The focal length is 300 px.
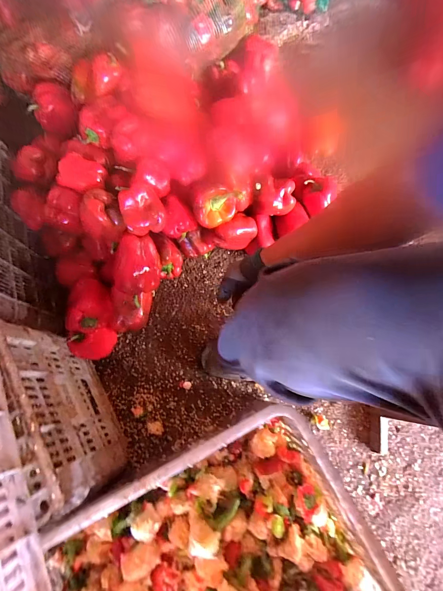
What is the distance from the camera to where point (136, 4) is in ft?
2.23

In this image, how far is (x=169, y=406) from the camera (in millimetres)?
698

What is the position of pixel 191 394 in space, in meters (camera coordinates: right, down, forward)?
(-0.071, 0.234, 0.704)

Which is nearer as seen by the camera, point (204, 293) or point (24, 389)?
point (24, 389)

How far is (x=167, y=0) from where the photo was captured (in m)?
0.70

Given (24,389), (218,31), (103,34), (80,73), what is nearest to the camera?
(24,389)

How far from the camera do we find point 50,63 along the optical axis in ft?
2.40

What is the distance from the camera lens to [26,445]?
0.43 m

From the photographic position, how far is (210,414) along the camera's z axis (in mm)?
687

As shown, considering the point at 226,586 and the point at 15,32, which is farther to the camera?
the point at 15,32

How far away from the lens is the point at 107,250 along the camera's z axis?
0.72 metres

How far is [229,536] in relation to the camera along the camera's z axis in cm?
47.6

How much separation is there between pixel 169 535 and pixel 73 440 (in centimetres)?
22.5

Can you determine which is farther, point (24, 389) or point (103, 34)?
point (103, 34)

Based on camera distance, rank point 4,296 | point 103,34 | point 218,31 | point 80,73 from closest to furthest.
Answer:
point 4,296
point 80,73
point 103,34
point 218,31

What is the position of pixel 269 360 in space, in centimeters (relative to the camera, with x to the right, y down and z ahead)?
(3.9, 5.3, 24.2)

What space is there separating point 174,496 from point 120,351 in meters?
0.37

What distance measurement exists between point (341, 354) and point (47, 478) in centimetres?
44.6

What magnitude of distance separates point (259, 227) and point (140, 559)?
0.70 metres

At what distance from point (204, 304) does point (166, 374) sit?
0.20 metres

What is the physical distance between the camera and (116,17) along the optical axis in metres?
0.70

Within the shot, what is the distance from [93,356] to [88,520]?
0.35 metres

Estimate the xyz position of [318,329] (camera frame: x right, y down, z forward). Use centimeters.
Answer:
(7.5, 2.6, 22.8)
